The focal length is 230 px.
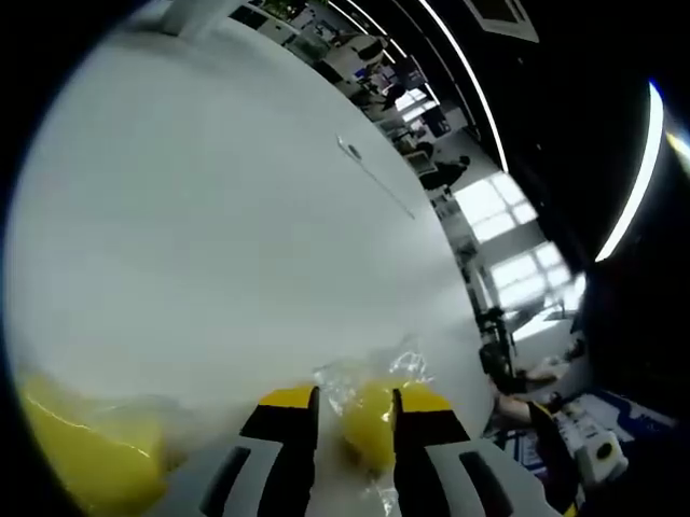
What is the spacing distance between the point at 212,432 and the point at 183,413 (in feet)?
0.055

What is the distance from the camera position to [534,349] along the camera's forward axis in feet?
9.691

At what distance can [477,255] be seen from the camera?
4116mm

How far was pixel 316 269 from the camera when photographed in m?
0.182

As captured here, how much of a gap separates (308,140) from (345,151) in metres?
0.108

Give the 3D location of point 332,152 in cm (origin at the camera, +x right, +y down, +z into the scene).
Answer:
(-3.7, -19.1, 30.7)

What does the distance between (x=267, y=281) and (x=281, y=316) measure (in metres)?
0.024

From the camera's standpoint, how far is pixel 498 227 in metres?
3.990

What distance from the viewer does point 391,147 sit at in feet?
2.867

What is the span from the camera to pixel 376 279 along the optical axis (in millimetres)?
259

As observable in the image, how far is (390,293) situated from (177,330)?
231 mm

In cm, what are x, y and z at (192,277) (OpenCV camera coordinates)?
(-8.5, -0.1, 9.6)

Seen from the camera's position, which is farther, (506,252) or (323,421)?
(506,252)

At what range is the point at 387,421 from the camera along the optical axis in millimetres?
121

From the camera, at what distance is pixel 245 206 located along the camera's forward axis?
142 mm

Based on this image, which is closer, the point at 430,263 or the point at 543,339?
the point at 430,263

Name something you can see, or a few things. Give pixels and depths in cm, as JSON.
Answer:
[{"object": "block", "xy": [367, 422], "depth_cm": 12.1}]

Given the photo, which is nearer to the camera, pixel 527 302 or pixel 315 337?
pixel 315 337
